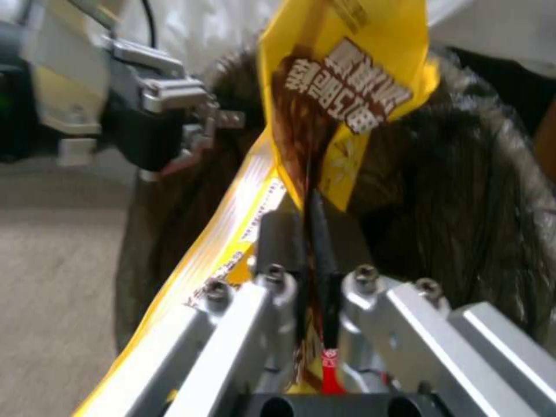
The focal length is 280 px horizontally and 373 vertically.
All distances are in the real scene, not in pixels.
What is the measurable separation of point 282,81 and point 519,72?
50.9cm

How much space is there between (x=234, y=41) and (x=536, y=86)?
1.601ft

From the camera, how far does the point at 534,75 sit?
44.6 centimetres

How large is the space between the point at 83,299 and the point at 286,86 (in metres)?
0.666

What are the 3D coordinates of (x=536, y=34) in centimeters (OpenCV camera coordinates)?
(37.7, -19.1, 40.8)

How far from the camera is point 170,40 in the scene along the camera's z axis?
426 mm

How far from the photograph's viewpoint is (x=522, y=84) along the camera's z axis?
18.03 inches

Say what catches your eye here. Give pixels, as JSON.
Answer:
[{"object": "packet", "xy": [341, 87]}]

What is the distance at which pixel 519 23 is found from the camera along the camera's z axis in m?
0.400

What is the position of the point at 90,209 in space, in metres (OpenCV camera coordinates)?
(-0.511, 0.001, 0.766)

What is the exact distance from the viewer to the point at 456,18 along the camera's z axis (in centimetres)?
38.3

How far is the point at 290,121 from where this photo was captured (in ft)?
0.459

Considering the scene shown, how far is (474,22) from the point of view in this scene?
1.284 ft

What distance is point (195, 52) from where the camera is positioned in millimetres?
431
